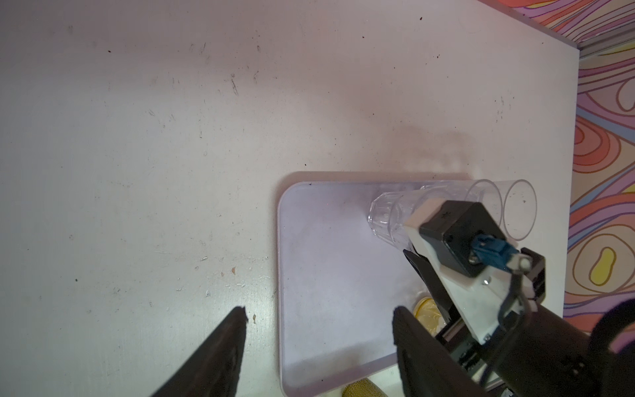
**What's the as-the-crow-flies distance from pixel (228, 36) to pixel (334, 116) in metres? Number only.**
0.147

**Determine whether pixel (228, 36) or pixel (334, 116) is closer to the camera.**
pixel (228, 36)

**Give the depth of pixel (564, 30) relative to the camera. (in metres) Number only.**
0.524

**If you measured from the camera, how much farther would pixel (304, 331) be than pixel (135, 354) in metres? Number only.**
0.067

